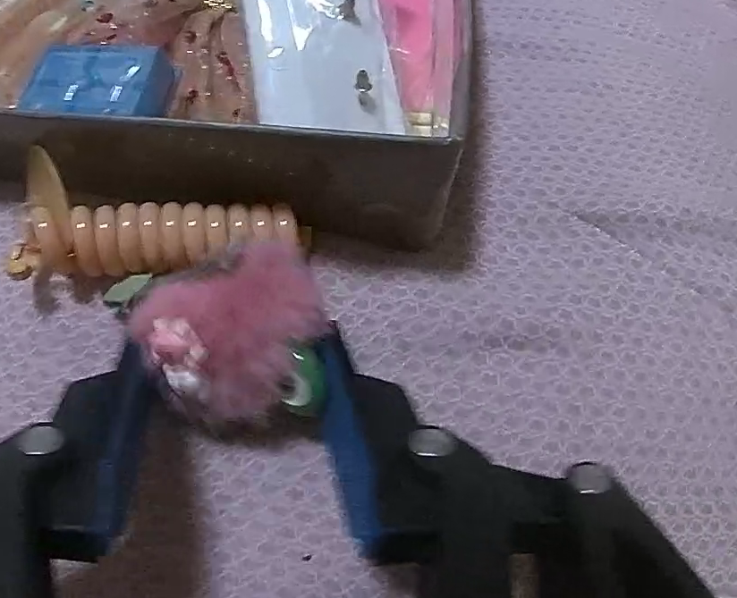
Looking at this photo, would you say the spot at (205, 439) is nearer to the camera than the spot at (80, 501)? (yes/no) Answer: No.
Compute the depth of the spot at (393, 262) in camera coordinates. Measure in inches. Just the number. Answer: 5.5
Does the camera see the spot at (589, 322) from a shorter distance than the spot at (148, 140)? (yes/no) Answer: No.
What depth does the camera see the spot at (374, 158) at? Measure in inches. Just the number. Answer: 4.5
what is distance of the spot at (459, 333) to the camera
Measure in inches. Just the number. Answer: 5.2
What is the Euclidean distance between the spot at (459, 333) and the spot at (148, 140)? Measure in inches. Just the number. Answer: 3.4
